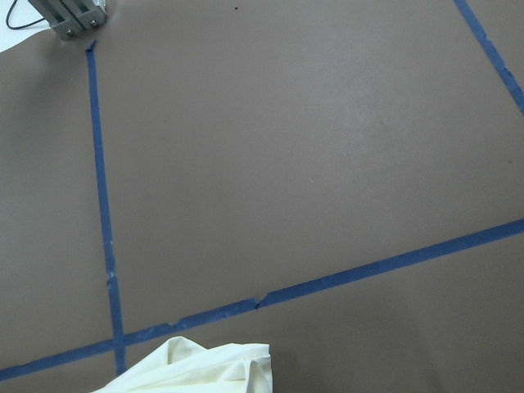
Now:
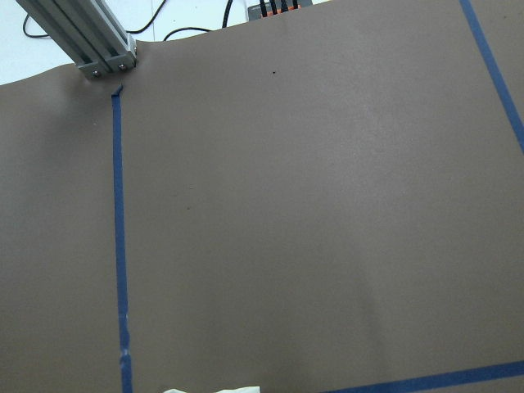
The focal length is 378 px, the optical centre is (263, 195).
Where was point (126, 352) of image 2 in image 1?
[112, 274]
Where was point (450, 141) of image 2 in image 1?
[408, 42]
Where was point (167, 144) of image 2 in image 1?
[140, 85]
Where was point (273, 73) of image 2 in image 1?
[236, 9]
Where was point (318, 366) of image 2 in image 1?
[297, 260]
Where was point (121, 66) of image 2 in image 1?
[92, 22]
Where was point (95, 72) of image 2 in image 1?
[68, 31]
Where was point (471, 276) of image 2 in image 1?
[438, 158]
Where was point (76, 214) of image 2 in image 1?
[58, 159]
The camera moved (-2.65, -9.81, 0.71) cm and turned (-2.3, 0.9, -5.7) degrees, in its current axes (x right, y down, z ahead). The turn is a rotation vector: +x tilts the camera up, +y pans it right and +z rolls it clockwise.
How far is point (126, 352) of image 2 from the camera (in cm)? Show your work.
Same point in image 1: (112, 274)
Lens distortion: small
With the camera's turn undone = (112, 274) rotated by (2.3, -0.9, 5.7) degrees = (100, 243)
Shift in y = 243 − 352 = -109 px
Pixels from centre = 243 − 195 = 48 px
Depth = (focal length × move down − pixels from centre × move ahead) ÷ shift = (378 × (-9.81) − 48 × 0.71) ÷ (-109) = (-3708.18 − 34.08) ÷ (-109) = -3742.26 ÷ (-109) = 34.3 cm
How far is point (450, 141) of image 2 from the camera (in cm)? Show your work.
Same point in image 1: (408, 42)
Lens distortion: small
With the camera's turn undone = (408, 42) rotated by (2.3, -0.9, 5.7) degrees = (419, 40)
Shift in y = 40 − 141 = -101 px
Pixels from centre = 40 − 195 = -155 px
Depth = (focal length × move down − pixels from centre × move ahead) ÷ shift = (378 × (-9.81) − (-155) × 0.71) ÷ (-101) = (-3708.18 − (-110.05)) ÷ (-101) = -3598.13 ÷ (-101) = 35.6 cm
